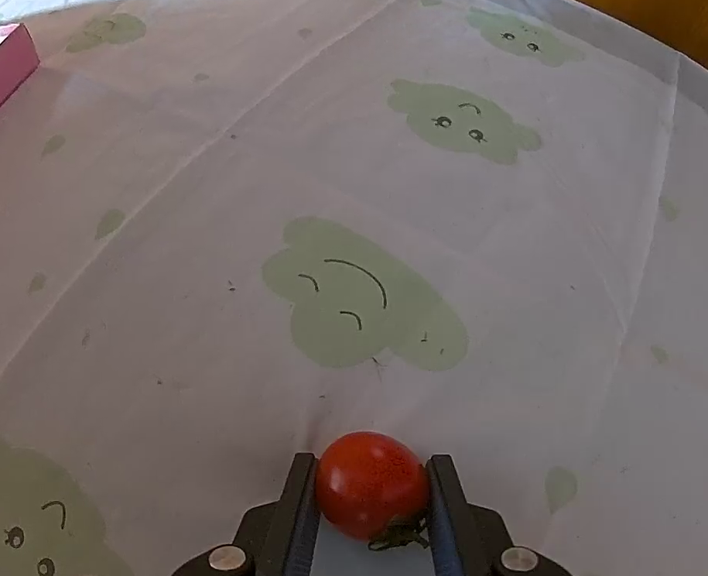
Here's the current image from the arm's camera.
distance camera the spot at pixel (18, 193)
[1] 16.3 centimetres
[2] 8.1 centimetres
[1] 16.3 centimetres

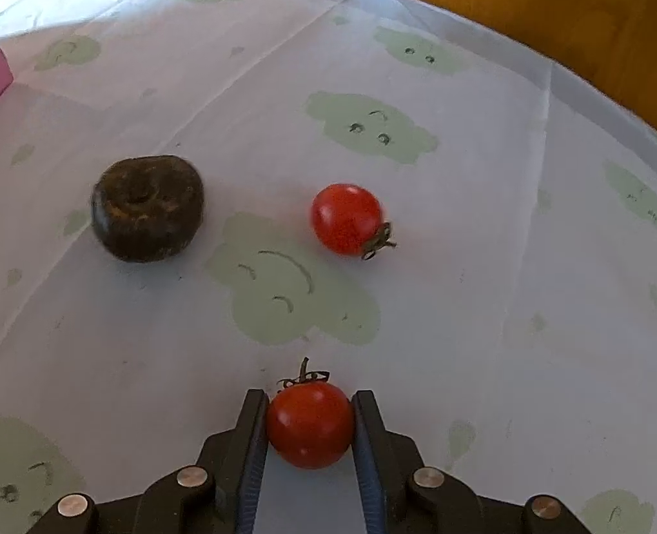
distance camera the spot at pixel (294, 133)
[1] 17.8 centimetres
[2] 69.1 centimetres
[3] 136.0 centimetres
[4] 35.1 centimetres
[1] 17.8 centimetres

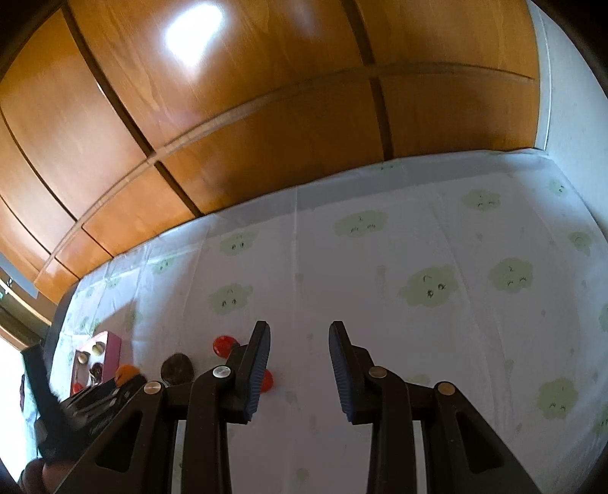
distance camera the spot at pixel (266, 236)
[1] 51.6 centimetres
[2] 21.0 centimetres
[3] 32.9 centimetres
[3] 32.9 centimetres

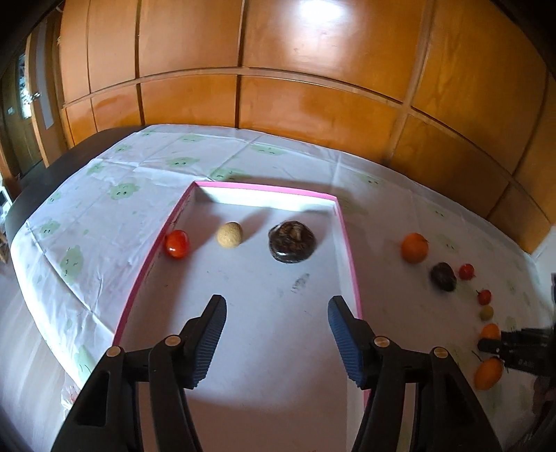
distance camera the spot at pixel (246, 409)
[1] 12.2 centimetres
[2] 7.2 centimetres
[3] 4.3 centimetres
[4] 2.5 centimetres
[1] 12.2 centimetres

